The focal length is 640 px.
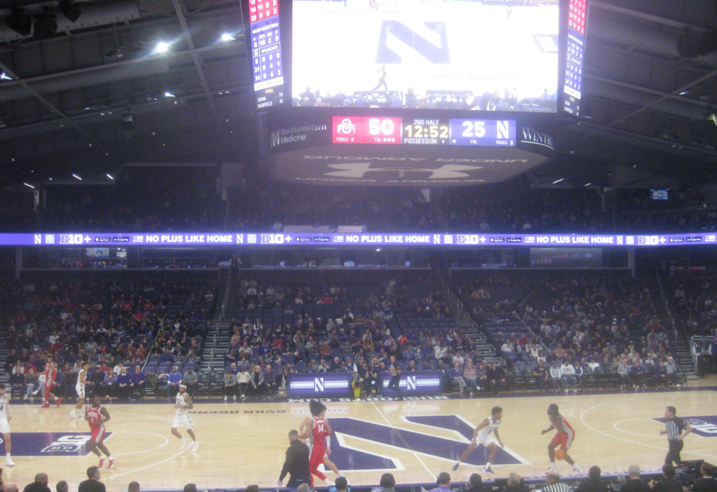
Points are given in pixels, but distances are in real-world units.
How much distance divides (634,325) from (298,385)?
52.2ft

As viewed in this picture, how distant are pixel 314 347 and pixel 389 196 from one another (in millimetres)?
12606

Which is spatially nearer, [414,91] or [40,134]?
[414,91]

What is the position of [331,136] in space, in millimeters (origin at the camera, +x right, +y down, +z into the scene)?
(-654, -2659, 15523)

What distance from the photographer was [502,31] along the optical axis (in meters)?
15.9

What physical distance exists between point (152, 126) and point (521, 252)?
64.2 feet

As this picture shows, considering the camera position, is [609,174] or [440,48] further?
[609,174]

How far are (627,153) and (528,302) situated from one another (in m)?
8.47

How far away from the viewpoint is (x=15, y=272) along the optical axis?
1191 inches

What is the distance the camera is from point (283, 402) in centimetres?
1970

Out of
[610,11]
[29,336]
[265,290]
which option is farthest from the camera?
[265,290]

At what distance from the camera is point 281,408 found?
1864 centimetres

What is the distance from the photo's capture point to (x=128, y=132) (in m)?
25.8

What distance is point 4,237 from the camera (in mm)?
26859

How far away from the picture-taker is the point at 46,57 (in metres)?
18.0

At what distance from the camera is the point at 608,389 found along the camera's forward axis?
2203 cm

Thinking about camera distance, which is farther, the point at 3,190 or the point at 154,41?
the point at 3,190

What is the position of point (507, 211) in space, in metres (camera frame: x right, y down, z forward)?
(7.83, -1.82, 33.66)

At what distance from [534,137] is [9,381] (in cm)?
1842

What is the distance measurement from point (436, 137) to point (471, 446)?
24.8ft

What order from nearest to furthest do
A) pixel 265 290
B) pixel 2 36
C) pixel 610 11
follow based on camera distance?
pixel 2 36, pixel 610 11, pixel 265 290

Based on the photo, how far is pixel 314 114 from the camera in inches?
613

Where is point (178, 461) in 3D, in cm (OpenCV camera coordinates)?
(-345, 412, 1226)
